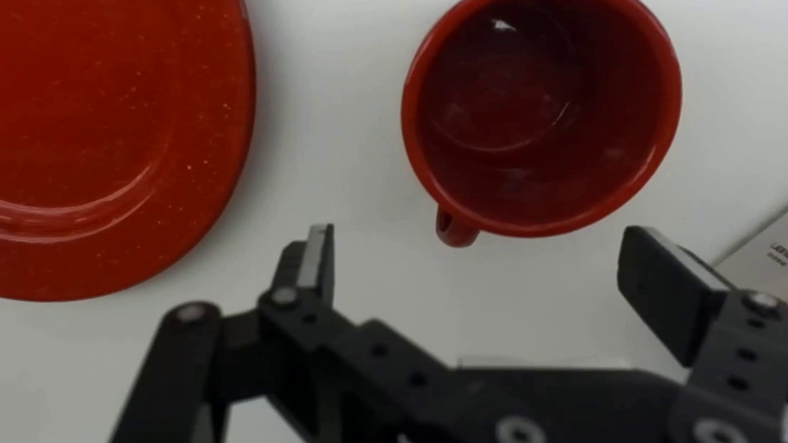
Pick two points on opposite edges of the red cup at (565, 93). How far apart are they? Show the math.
True size: about 9.5 cm
Edges: (408, 153), (673, 53)
Size in the image = sqrt((673 - 408)^2 + (153 - 53)^2) = 283 px
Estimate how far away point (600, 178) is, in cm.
20.2
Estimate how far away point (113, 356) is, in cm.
32.4
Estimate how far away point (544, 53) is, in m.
0.25
